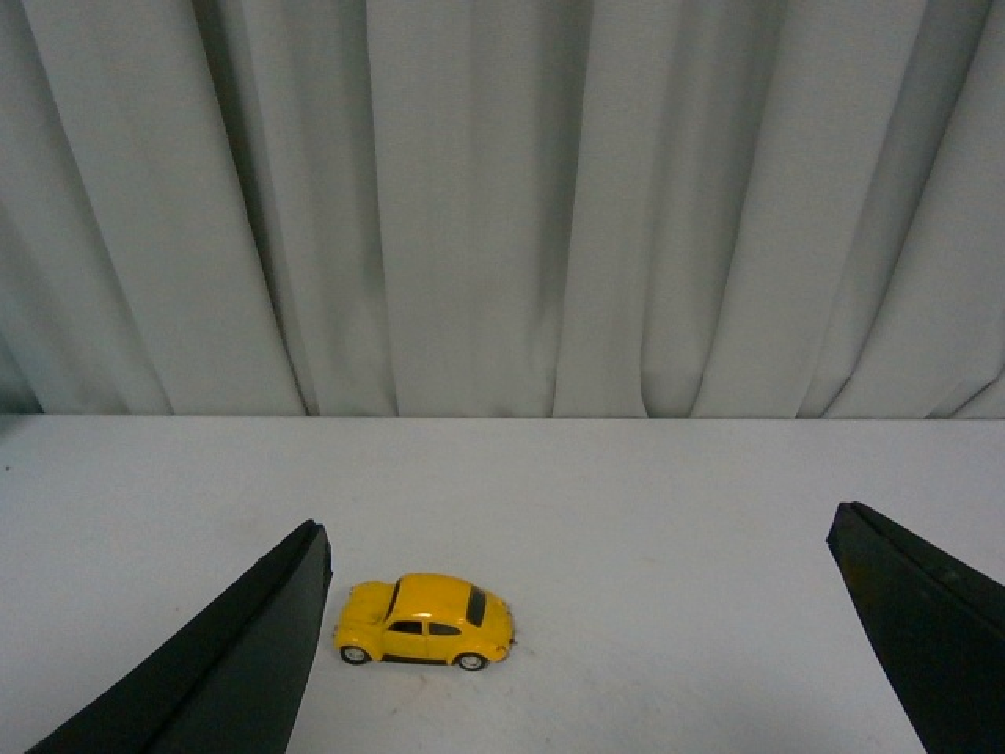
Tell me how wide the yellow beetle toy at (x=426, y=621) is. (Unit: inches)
Approximately 1.9in.

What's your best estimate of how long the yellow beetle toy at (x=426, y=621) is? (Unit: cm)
That's around 10.3cm.

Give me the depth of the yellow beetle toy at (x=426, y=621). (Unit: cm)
It's roughly 35.1cm from the lens.

